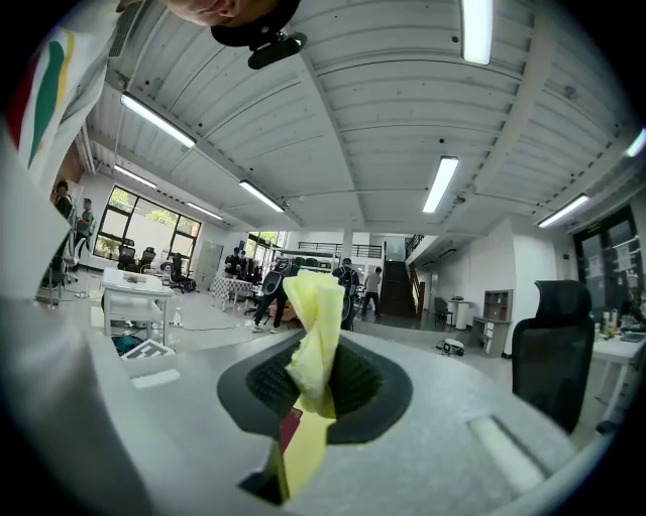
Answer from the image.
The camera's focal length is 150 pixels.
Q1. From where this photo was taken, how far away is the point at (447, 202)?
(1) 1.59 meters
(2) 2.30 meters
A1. (2) 2.30 meters

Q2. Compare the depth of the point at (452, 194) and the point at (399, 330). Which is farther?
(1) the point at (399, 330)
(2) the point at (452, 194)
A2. (1) the point at (399, 330)

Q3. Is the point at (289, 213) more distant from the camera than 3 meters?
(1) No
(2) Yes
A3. (2) Yes

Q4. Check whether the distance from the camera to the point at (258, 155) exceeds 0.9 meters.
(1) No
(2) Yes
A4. (2) Yes

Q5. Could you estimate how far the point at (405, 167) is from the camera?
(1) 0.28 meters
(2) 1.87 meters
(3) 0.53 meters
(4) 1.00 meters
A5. (2) 1.87 meters

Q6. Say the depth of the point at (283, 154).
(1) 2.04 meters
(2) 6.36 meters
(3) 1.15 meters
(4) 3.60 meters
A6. (1) 2.04 meters

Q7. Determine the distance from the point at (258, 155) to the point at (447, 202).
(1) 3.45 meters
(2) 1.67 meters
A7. (1) 3.45 meters

